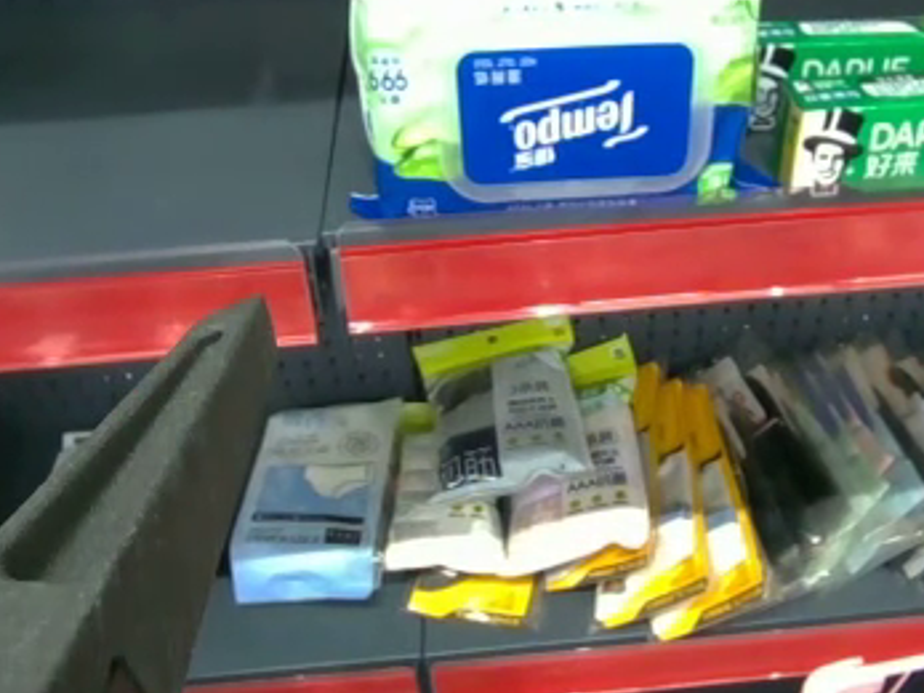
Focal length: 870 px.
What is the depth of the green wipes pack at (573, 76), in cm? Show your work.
True size ≈ 17.3 cm
Opposite edges: (361, 78), (755, 76)
Size in pixels = sqrt((755 - 361)^2 + (78 - 76)^2) = 394 px
Distance = focal length * true size / size in pixels = 870 * 17.3 / 394 = 38.2 cm
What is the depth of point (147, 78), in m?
0.527
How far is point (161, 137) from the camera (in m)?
0.481
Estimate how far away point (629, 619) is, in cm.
81.5
